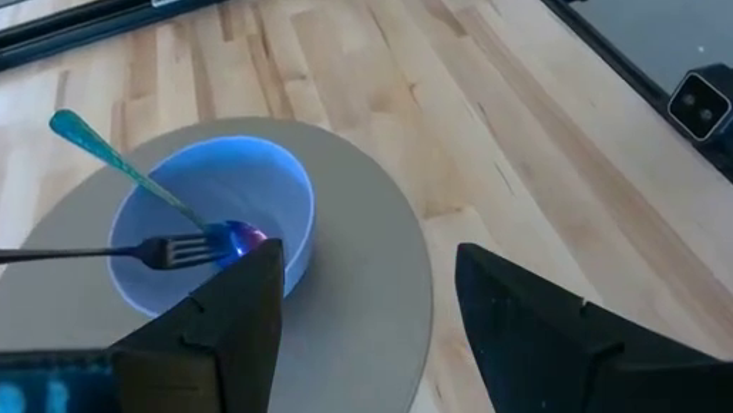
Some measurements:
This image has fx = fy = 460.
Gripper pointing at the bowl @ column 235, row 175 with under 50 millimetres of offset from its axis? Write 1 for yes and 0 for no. 0
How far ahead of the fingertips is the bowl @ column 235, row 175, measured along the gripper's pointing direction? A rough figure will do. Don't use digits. Two hundred sixty-two millimetres
